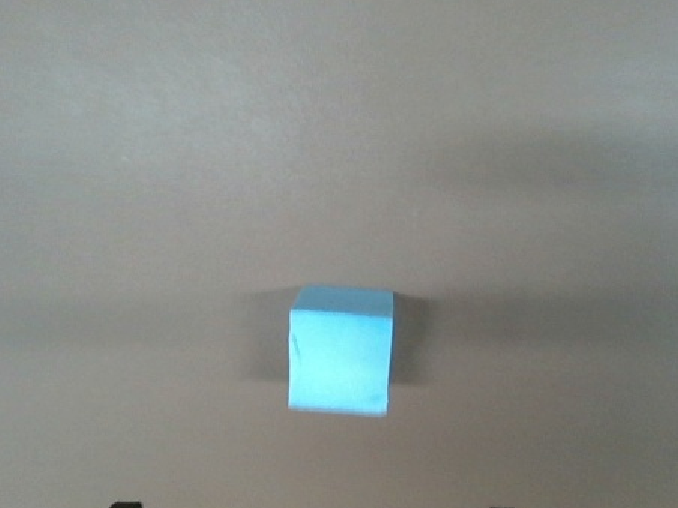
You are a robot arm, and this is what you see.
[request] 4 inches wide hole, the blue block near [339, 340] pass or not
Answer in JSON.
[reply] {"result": true}
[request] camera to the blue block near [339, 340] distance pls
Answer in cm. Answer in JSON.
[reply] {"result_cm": 34.3}
